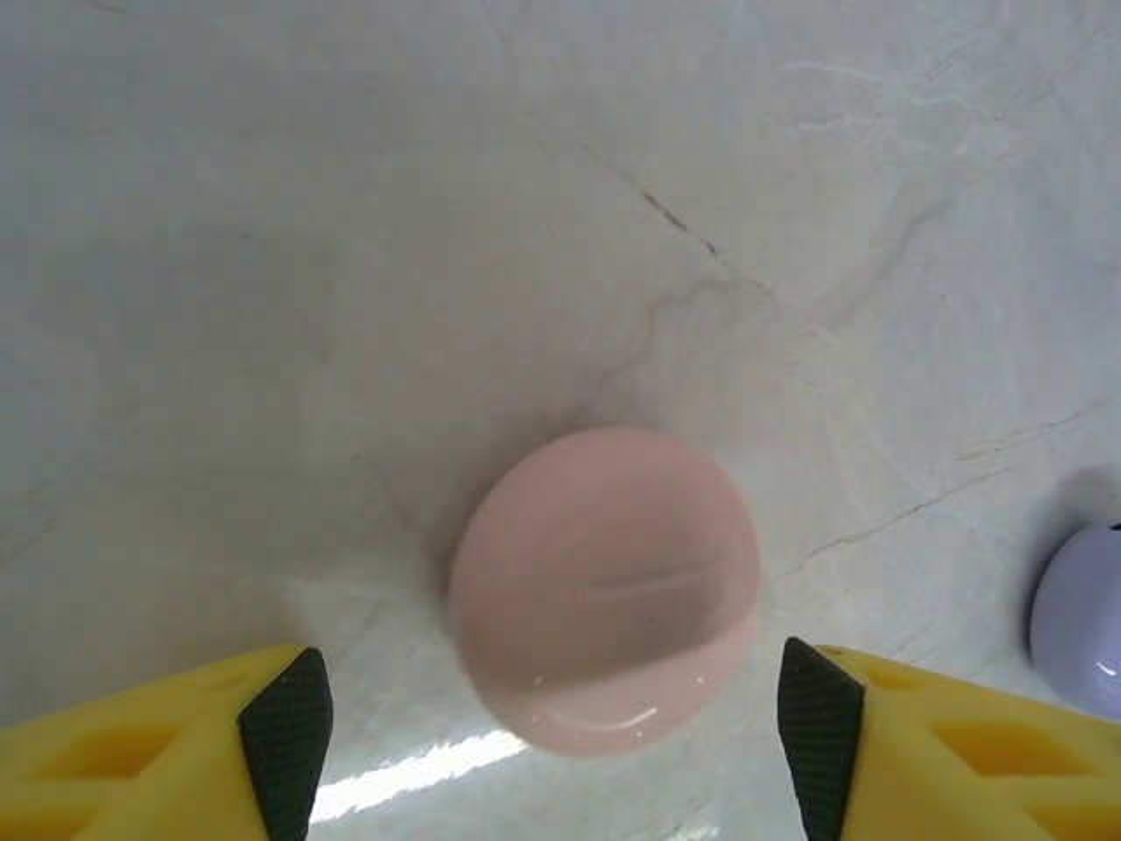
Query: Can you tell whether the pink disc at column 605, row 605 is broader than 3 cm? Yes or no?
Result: yes
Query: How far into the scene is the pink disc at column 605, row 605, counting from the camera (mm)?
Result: 99
